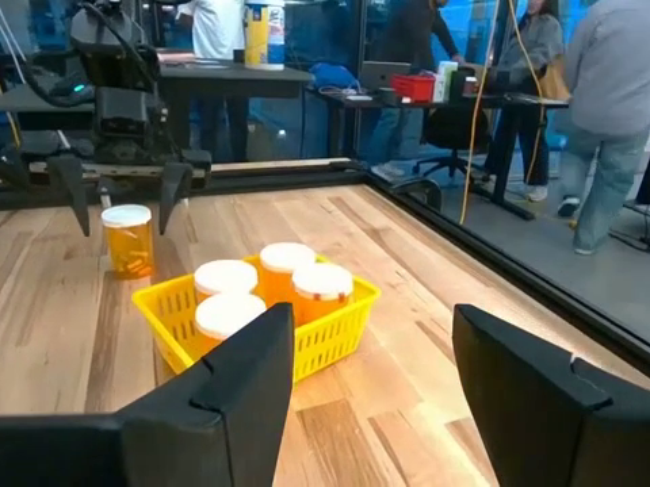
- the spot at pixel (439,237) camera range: 0.58 m
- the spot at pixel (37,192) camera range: 0.62 m
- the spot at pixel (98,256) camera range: 0.49 m
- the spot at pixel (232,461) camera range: 0.06 m
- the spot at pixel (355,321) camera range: 0.33 m
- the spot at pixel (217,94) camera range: 1.13 m
